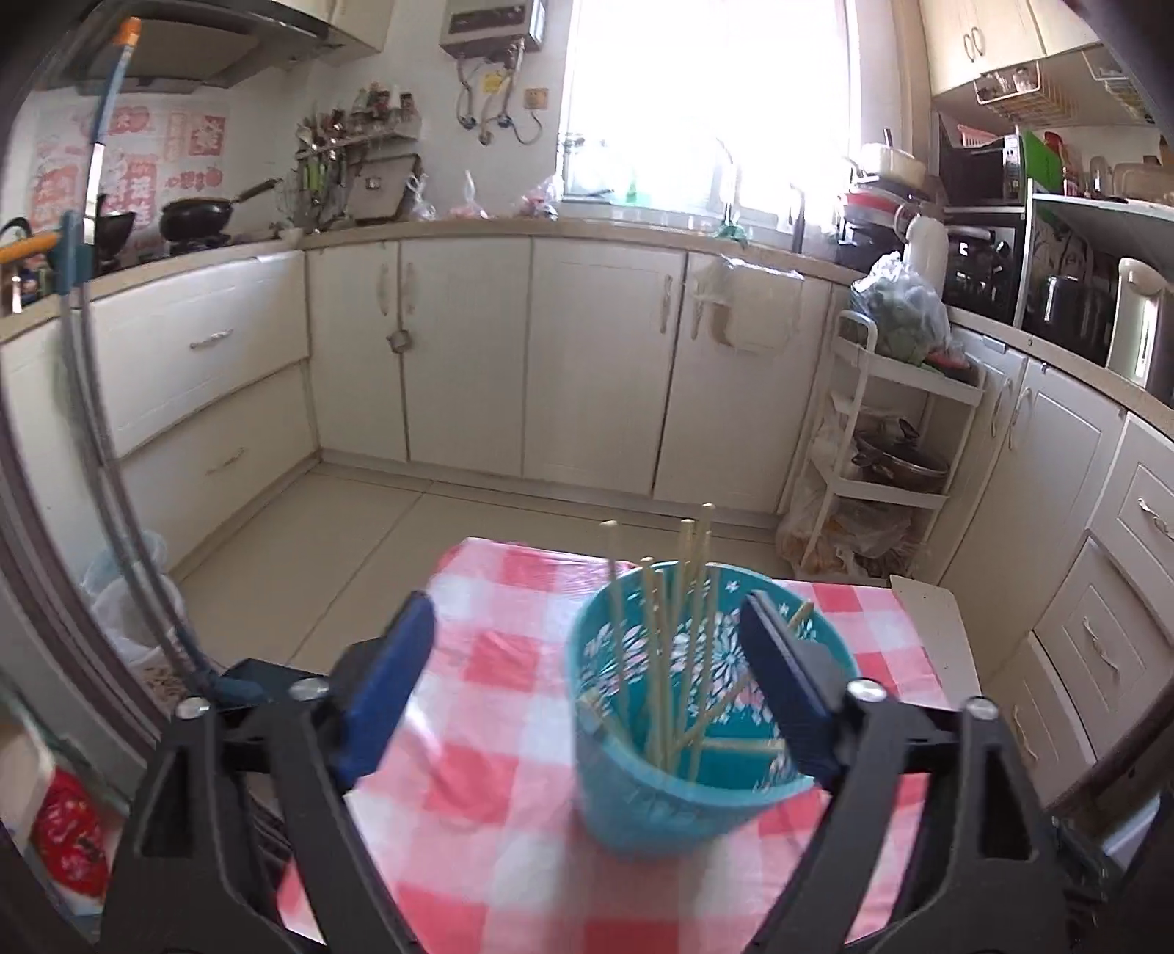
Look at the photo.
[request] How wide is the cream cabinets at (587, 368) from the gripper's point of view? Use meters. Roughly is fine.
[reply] 0.36 m
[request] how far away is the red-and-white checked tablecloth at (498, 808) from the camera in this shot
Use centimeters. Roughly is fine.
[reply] 23 cm
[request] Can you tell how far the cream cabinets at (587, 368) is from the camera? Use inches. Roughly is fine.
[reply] 44 in
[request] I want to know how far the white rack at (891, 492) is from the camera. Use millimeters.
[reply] 857 mm
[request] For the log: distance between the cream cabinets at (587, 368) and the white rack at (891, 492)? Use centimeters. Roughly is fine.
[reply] 80 cm
